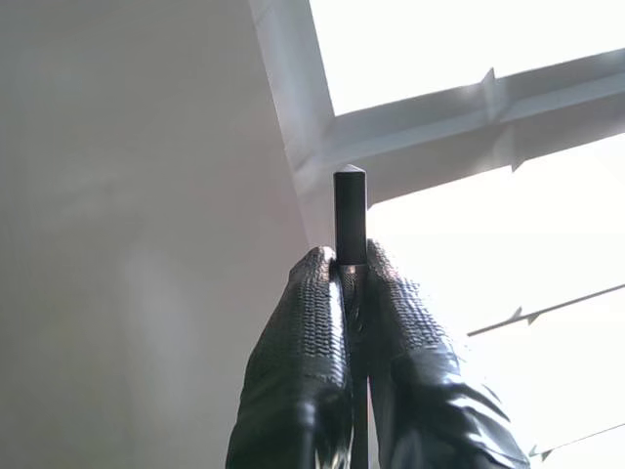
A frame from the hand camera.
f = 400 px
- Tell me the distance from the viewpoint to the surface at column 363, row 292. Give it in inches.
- 3.5 inches
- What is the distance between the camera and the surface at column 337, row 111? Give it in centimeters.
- 37.4 centimeters
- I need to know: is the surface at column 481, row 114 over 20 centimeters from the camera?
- yes
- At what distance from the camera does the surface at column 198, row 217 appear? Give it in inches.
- 11.3 inches
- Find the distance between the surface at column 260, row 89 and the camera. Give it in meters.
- 0.271 meters
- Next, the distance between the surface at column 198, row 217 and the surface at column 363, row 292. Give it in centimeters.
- 22.0 centimeters
